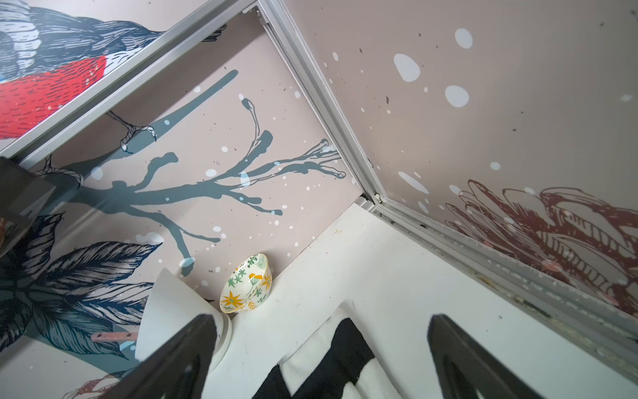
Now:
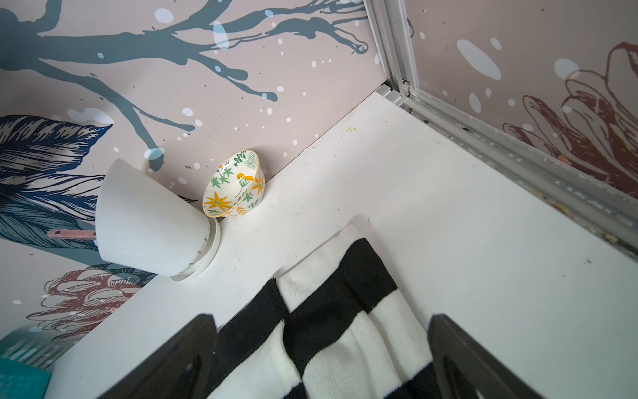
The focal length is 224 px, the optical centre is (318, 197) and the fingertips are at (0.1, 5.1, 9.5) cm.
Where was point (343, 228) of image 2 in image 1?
[333, 312]
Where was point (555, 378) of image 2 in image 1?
out of view
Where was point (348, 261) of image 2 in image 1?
[337, 340]
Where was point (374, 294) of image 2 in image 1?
[357, 365]
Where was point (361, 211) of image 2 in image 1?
[347, 297]
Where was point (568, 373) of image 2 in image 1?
out of view
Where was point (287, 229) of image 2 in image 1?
[290, 318]
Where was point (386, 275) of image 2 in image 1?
[365, 347]
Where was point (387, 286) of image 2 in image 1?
[366, 356]
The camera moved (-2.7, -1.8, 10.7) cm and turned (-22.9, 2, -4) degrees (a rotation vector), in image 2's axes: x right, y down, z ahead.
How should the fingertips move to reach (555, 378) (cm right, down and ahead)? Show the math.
In image 1: out of view, so can't triangulate
Depth by eye ~ 15.7 cm
Right of the camera ~ 16.7 cm
Down from the camera ~ 11.9 cm
Offset = (right, down, depth) - fingertips = (16.7, 11.9, 15.7) - (0.1, 5.1, 9.5) = (16.6, 6.8, 6.2) cm
Would the fingertips close on that exact spot? no
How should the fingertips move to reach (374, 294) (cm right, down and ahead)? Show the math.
In image 1: (357, 365)
Lens distortion: small, but non-square pixels can throw off triangulation
Depth by eye ~ 23.0 cm
Right of the camera ~ 5.7 cm
Down from the camera ~ 9.3 cm
Offset = (right, down, depth) - fingertips = (5.7, 9.3, 23.0) - (0.1, 5.1, 9.5) = (5.6, 4.2, 13.5) cm
Would the fingertips close on that exact spot? no
